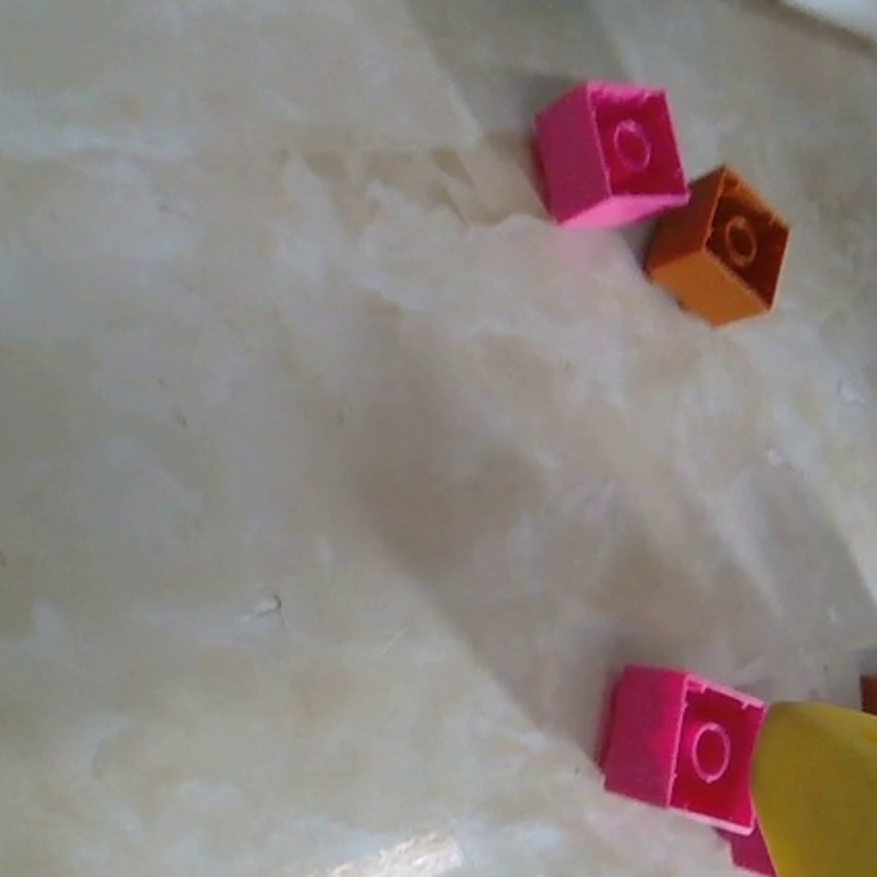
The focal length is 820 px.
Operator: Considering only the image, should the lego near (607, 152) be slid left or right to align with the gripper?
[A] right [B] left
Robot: [B]
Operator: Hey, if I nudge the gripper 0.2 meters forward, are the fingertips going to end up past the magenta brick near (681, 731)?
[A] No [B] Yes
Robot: [B]
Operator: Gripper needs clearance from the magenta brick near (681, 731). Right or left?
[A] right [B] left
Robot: [B]
